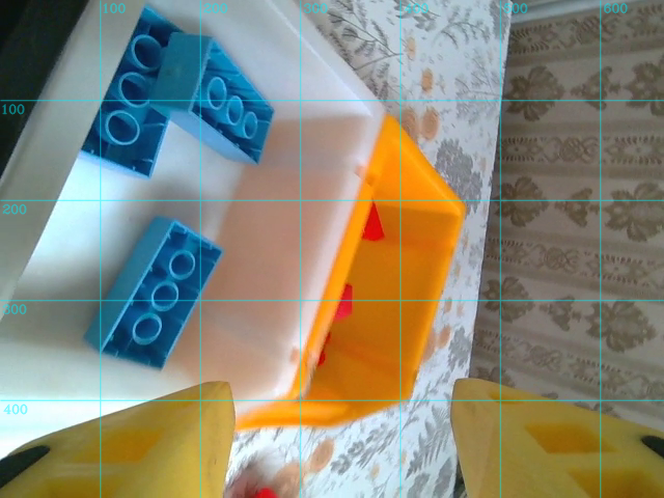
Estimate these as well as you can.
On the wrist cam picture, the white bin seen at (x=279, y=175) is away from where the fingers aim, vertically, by 14 millimetres up.
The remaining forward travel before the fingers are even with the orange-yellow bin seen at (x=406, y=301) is 169 millimetres.
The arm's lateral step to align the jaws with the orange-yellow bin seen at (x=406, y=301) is 47 millimetres right.
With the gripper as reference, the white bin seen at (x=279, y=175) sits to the left.
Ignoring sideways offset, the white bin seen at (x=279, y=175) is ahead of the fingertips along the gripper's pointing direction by 138 millimetres.
